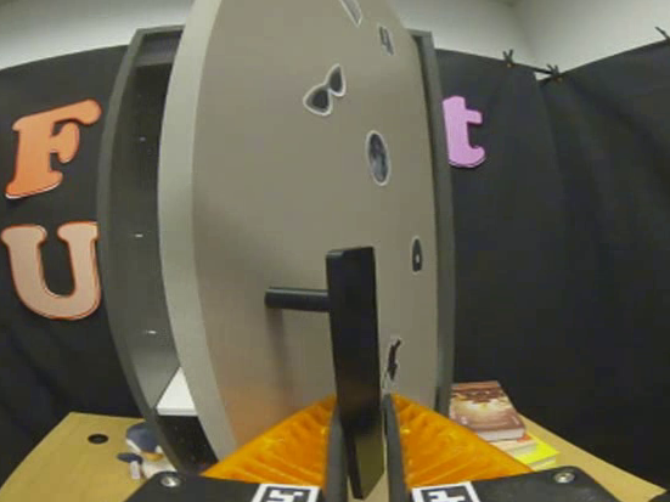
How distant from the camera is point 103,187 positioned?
0.376m

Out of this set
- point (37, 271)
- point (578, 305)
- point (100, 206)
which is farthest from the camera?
point (578, 305)

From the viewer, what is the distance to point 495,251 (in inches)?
44.89

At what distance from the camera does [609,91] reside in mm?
978

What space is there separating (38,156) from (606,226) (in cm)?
177.9

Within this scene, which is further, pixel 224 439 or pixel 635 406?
pixel 635 406

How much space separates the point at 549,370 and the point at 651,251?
1.968ft

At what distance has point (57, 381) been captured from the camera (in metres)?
0.878

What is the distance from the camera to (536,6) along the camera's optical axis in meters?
1.599

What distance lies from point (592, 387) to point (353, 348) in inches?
55.42

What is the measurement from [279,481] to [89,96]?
4.005 feet

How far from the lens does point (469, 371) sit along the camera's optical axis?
112.2cm

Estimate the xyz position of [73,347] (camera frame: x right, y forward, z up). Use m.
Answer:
(-0.752, 0.893, -0.307)

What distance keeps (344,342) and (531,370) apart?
132.9 cm

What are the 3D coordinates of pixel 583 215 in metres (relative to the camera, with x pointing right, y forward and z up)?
(0.854, 1.139, 0.140)

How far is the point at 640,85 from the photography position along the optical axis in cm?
86.1

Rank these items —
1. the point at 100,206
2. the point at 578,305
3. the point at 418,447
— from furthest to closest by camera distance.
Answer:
the point at 578,305 → the point at 100,206 → the point at 418,447

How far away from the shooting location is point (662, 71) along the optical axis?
2.520 feet

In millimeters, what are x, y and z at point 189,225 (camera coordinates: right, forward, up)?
(-37, 94, 7)

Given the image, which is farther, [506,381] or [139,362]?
[506,381]

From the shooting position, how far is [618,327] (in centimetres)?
100.4

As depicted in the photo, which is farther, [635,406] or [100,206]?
[635,406]

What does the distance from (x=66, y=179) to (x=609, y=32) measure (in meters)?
2.266
